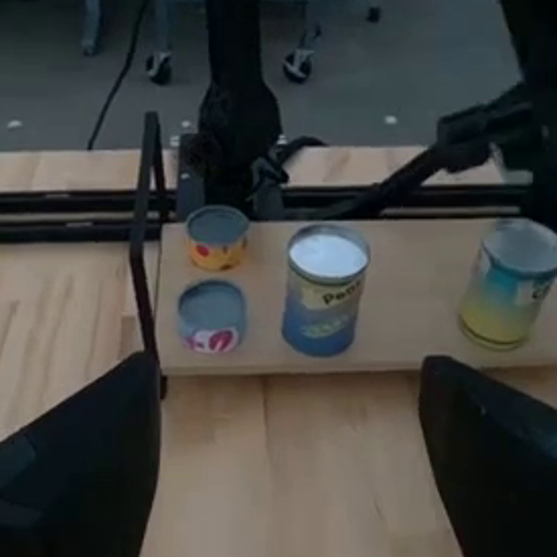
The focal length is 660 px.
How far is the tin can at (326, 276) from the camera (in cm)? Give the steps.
Actual span: about 11.7 cm
Edge pixels: (320, 356), (331, 225)
Span in pixels = sqrt((331 - 320)^2 + (356 - 225)^2) = 131 px
Depth = focal length * actual span / span in pixels = 660 * 11.7 / 131 = 58.9 cm
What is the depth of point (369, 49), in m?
2.96
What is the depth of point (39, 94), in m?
2.71
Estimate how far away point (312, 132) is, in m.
2.47
